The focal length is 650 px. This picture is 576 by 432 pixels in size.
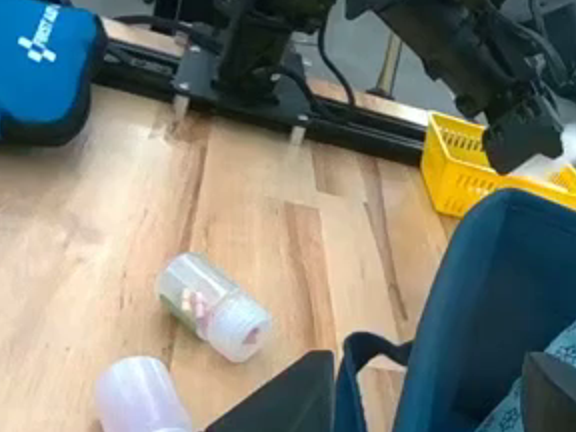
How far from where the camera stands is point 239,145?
1.890 ft

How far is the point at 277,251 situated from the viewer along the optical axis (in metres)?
0.454

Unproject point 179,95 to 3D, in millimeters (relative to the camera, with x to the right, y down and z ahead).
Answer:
(-91, -103, 587)

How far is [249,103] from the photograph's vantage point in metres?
0.604

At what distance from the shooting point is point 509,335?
0.329 metres

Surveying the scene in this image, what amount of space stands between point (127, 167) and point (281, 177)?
123 millimetres

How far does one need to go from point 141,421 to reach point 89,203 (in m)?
0.205

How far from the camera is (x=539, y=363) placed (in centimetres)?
9.7

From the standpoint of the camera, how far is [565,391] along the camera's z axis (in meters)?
0.084

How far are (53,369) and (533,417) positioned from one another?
10.58 inches

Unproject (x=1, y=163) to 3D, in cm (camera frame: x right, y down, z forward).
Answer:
(-18.3, -3.3, 45.2)

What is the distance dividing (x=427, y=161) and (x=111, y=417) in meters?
0.414

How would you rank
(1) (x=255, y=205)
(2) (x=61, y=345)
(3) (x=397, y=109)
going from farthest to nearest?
(3) (x=397, y=109), (1) (x=255, y=205), (2) (x=61, y=345)

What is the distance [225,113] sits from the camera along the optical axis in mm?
600

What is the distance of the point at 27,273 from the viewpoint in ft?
1.211

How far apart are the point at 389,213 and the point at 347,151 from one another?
10.6 cm

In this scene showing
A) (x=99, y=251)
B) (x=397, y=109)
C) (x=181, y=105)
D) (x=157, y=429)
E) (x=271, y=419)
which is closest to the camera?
(x=271, y=419)

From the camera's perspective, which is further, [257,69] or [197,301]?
[257,69]

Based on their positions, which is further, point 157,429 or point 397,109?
point 397,109

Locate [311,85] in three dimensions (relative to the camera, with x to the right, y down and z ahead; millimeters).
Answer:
(27, -139, 708)

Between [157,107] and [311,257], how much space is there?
220 millimetres

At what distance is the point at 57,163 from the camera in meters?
0.471

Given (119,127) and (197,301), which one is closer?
(197,301)
